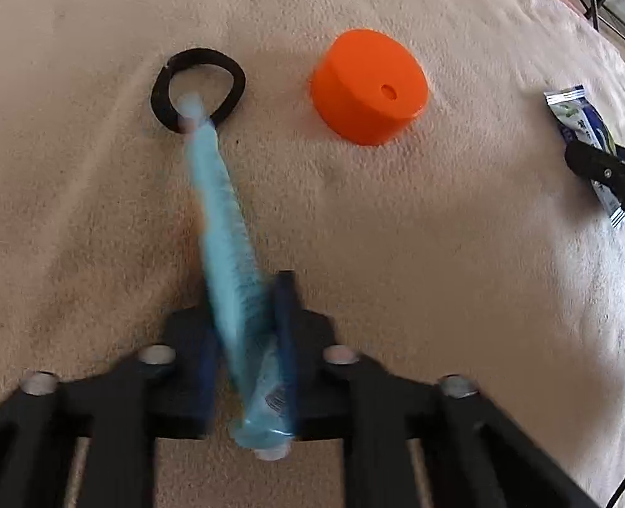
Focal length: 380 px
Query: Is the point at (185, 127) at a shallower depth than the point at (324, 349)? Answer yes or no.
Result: No
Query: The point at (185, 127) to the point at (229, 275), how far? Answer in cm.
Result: 6.1 centimeters
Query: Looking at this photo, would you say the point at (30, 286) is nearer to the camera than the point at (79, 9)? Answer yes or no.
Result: Yes
